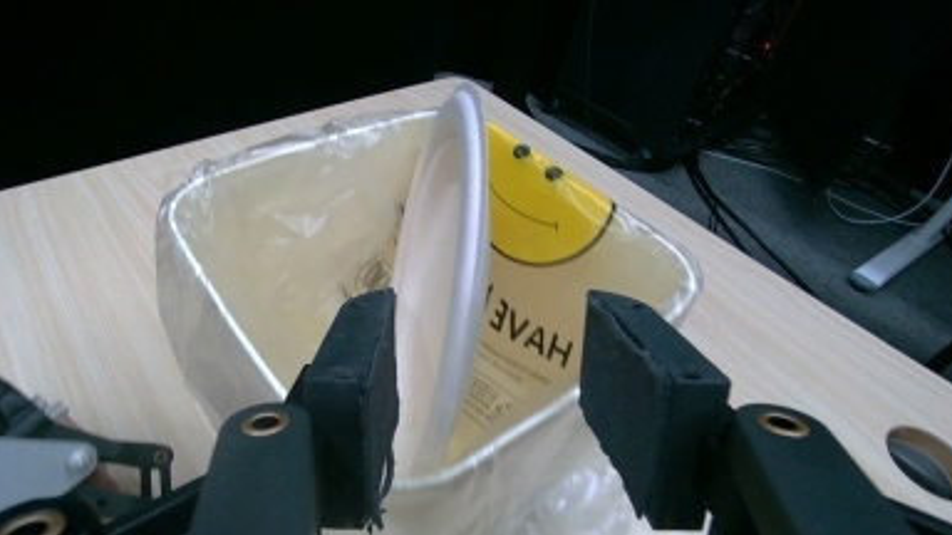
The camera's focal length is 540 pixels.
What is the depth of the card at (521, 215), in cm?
24.6
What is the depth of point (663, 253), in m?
0.213
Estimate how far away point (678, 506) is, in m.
0.076
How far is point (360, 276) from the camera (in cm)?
29.1
